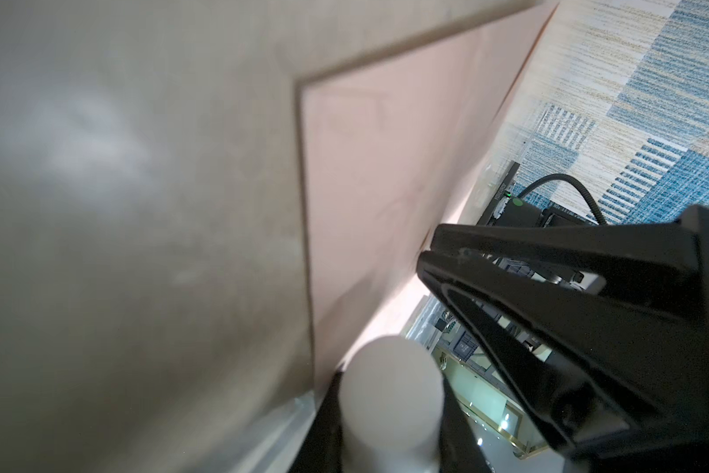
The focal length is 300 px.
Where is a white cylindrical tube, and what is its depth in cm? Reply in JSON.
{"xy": [391, 386], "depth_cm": 6.9}
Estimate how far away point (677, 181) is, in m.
0.57
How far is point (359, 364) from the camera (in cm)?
7.2
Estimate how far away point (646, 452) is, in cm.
7.9
